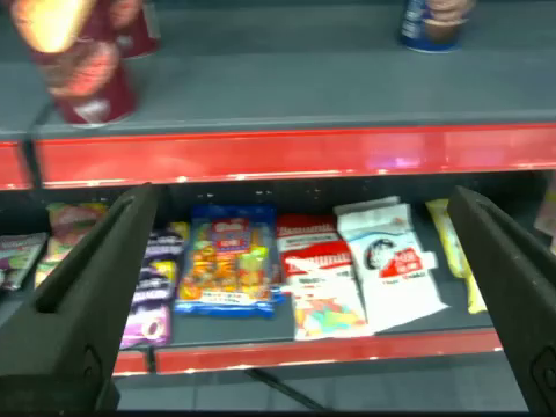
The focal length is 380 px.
The camera is separated from the surface at column 489, row 333 by 639 millimeters.
A string stretched from the surface at column 166, row 343 to the surface at column 489, row 333 would measure 537 millimeters.
Of the surface at column 417, row 77 and the surface at column 260, row 23, the one in front from the camera's view is the surface at column 417, row 77.
The distance from the camera to the surface at column 72, row 96 is 298 millimeters.
Of the surface at column 342, row 268 and the surface at column 541, row 266, the one nearer the lens is the surface at column 541, row 266.
In this image, the depth of the surface at column 166, row 343 is roughly 597 millimeters.
The real-world distance between the surface at column 72, row 96 and the surface at column 541, row 266 is approximately 322 millimeters.
